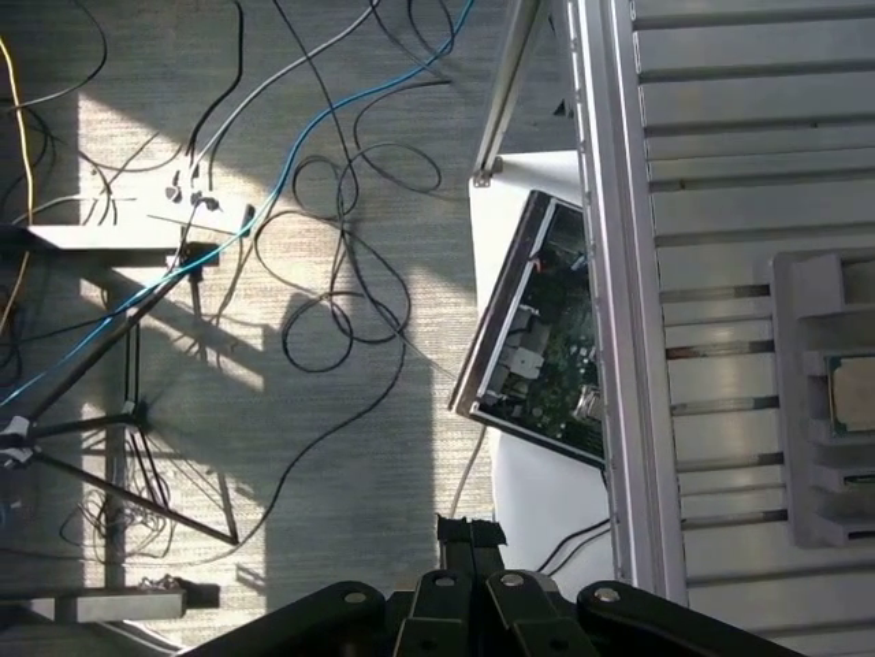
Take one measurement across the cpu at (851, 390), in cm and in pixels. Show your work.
True size ~ 5.0 cm
Edges: (851, 357), (851, 431)
Size in pixels = 431 - 357 = 74 px
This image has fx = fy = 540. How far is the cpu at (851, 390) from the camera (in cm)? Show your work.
Depth = focal length * true size / size in pixels = 540 * 5.0 / 74 = 36.5 cm
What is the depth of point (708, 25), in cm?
39.0
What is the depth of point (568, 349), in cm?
100.3
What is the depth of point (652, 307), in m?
0.38
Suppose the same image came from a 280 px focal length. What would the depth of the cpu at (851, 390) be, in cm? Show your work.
Depth = focal length * true size / size in pixels = 280 * 5.0 / 74 = 18.9 cm
